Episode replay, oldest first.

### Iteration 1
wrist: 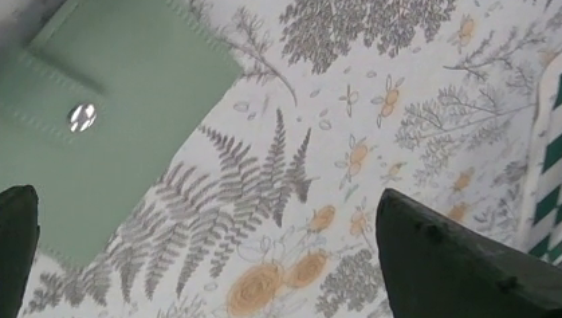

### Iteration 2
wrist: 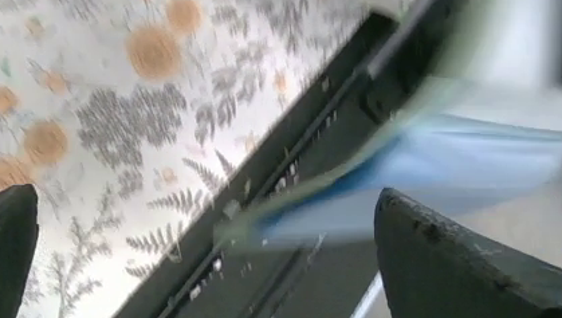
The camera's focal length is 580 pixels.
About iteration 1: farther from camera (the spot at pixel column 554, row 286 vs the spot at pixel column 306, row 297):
The spot at pixel column 306, row 297.

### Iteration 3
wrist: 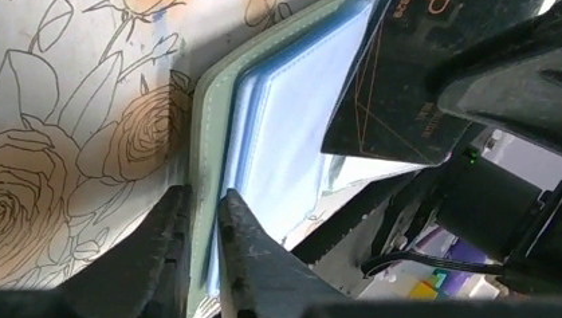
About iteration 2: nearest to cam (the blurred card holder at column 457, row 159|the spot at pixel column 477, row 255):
The spot at pixel column 477, row 255.
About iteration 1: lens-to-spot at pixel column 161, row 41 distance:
196 mm.
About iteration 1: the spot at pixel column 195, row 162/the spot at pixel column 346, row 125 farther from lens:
The spot at pixel column 346, row 125.
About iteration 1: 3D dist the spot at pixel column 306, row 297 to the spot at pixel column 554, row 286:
302 mm.
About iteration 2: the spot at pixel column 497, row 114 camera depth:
173 mm.
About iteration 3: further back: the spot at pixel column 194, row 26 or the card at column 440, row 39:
The card at column 440, row 39.
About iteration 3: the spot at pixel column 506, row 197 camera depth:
433 mm.
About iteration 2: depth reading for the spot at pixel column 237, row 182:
449 mm.
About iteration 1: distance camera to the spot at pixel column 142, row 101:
205 mm.
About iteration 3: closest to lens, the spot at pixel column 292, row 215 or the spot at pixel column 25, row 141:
The spot at pixel column 25, row 141.
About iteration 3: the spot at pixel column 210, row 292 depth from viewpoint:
205 mm.
